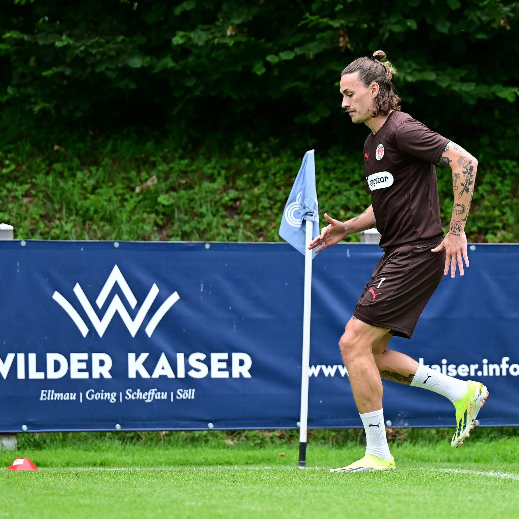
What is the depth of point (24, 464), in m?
10.34
